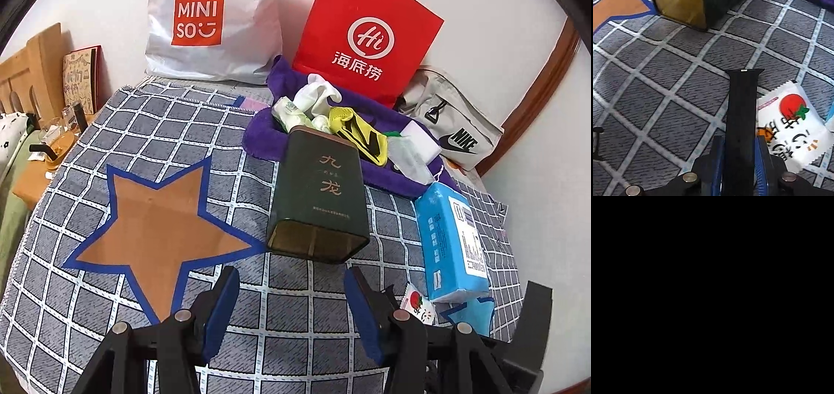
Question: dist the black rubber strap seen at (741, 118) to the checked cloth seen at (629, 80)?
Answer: Around 10.6 centimetres

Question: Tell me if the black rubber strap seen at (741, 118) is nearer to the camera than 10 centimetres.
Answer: No

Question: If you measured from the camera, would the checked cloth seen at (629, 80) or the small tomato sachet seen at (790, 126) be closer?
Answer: The small tomato sachet

